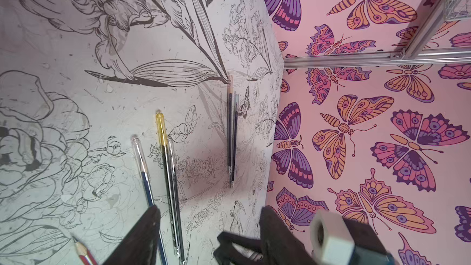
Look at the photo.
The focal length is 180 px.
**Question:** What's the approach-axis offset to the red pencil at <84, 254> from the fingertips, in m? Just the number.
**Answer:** 0.031

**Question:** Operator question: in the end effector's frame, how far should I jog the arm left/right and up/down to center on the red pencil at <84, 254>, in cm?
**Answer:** left 11.5, down 9.3

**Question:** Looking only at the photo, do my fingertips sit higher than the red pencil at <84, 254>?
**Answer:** yes

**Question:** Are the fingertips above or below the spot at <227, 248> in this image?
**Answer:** above

